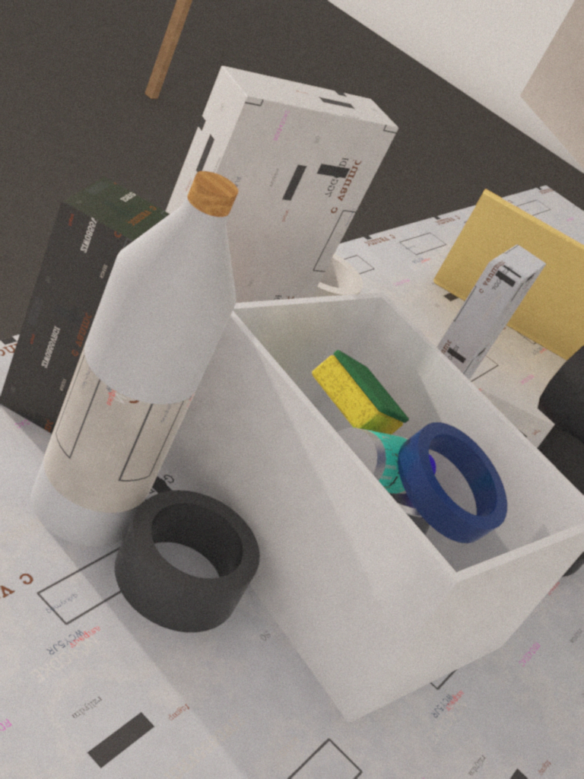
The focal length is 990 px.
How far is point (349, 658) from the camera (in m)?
0.74
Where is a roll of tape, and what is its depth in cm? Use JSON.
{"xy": [173, 587], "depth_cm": 72.7}
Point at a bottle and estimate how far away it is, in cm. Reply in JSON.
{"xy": [139, 369], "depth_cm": 67.9}
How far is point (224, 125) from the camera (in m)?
0.91
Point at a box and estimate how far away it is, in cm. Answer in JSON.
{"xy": [489, 308], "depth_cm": 107.5}
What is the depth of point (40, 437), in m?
0.85
